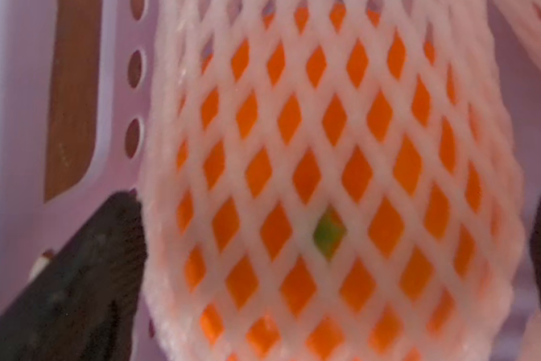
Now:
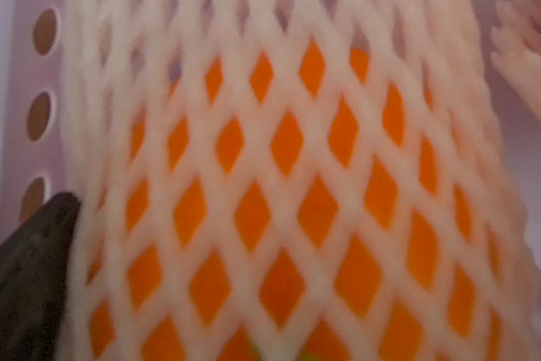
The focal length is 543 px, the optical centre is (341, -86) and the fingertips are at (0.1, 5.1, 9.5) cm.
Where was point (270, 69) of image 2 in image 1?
[344, 7]
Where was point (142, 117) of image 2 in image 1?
[243, 51]
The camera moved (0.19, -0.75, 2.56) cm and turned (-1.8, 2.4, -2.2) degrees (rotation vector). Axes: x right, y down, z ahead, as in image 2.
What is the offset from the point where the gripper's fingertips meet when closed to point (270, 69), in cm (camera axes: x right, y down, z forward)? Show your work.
Same point in image 1: (344, 7)
Lens distortion: small
Corrected for the turn = (344, 7) rotated by (1.8, -2.4, 2.2) degrees = (318, -11)
Disparity in y = -11 - 69 = -80 px
Pixels from centre = -11 - (-86) = 75 px
Depth = (focal length * move down - pixels from centre * move ahead) / disparity = (543 * (-0.75) - 75 * 2.56) / (-80) = (-407.25 - 192) / (-80) = -599.25 / (-80) = 7.5 cm
Right of the camera = (x - centre x) * depth / focal length = (270 - 341) * 7.5 / 543 = -1.0 cm
Down from the camera = (y - centre y) * depth / focal length = (69 - (-86)) * 7.5 / 543 = 2.1 cm
From the fingertips = (right, down, depth) - fingertips = (-1.0, 2.1, 7.5) - (0.1, 5.1, 9.5) = (-1.1, -3.0, -2.0) cm
Between the fingers? no
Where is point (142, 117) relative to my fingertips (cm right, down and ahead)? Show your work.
Same point in image 1: (243, 51)
Lens distortion: small
Corrected for the turn = (243, 51) rotated by (1.8, -2.4, 2.2) degrees = (215, 30)
Disparity in y = 30 - 117 = -87 px
Pixels from centre = 30 - (-86) = 116 px
Depth = (focal length * move down - pixels from centre * move ahead) / disparity = (543 * (-0.75) - 116 * 2.56) / (-87) = (-407.25 - 296.96) / (-87) = -704.21 / (-87) = 8.1 cm
Right of the camera: about -3.0 cm
Down from the camera: about 2.8 cm
From the fingertips = (right, down, depth) - fingertips = (-3.0, 2.8, 8.1) - (0.1, 5.1, 9.5) = (-3.1, -2.3, -1.4) cm
Between the fingers? no
